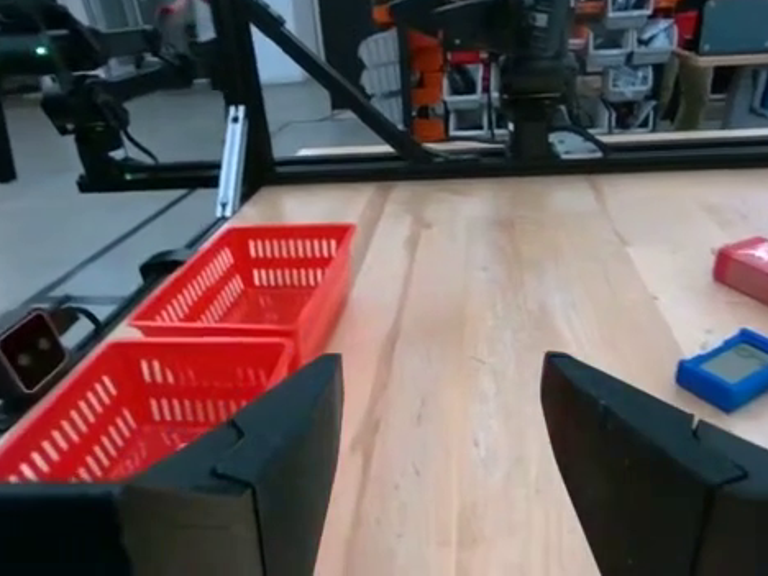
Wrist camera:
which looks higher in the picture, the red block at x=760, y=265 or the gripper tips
the red block at x=760, y=265
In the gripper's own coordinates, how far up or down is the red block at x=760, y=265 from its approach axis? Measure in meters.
0.064 down
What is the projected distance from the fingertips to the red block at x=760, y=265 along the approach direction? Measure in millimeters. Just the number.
260
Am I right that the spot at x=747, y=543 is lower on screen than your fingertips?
yes
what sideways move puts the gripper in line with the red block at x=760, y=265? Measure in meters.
0.252 to the right
